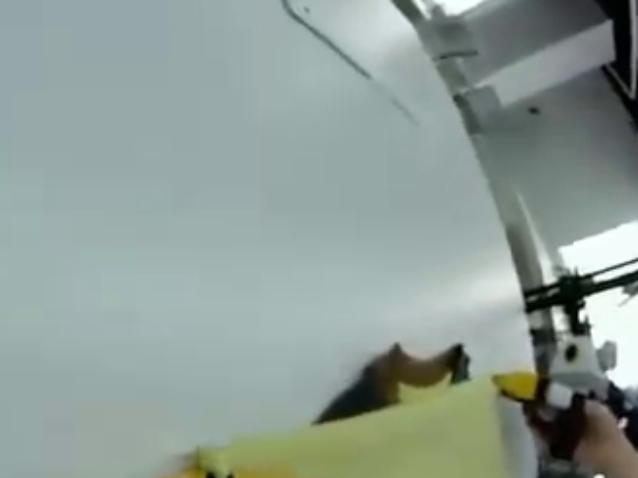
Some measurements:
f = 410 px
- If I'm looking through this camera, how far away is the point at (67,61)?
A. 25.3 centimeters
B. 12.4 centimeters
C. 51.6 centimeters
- B
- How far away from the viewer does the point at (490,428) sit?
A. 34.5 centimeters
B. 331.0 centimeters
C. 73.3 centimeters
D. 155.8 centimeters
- A
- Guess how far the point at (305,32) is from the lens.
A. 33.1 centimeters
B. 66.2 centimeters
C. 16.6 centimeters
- A
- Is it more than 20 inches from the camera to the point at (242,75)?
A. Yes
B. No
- B
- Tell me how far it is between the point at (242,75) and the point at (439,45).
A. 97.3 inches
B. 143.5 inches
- A
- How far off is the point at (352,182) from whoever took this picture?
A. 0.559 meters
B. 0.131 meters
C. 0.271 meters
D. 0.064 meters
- C
